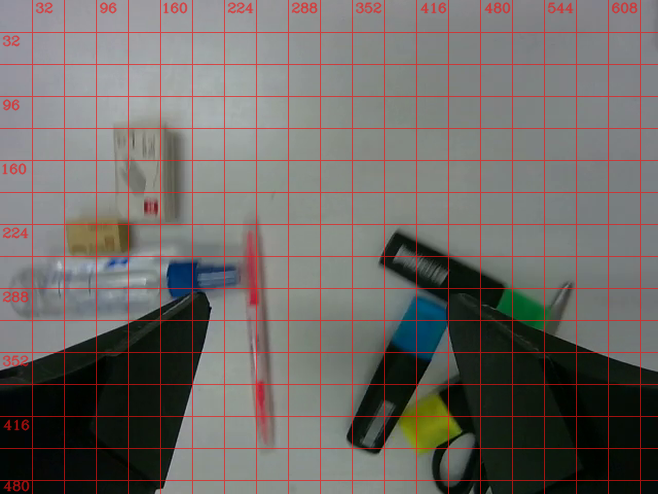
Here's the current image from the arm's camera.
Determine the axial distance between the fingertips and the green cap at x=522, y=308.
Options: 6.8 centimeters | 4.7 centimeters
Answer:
4.7 centimeters
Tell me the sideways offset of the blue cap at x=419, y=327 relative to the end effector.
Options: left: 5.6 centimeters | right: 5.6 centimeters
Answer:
right: 5.6 centimeters
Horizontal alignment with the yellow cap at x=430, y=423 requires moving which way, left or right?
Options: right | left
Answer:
right
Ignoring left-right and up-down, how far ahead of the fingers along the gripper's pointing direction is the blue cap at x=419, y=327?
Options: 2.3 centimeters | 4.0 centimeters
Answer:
4.0 centimeters
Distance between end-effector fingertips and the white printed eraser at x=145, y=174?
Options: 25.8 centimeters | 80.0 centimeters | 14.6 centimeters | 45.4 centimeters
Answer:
14.6 centimeters
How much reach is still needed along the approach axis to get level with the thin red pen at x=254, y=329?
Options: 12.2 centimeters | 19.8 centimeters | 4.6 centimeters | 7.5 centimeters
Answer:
4.6 centimeters
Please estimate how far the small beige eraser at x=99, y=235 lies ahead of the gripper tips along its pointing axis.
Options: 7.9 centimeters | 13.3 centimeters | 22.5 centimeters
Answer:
7.9 centimeters
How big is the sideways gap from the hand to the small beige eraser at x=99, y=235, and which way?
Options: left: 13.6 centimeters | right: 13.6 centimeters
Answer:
left: 13.6 centimeters
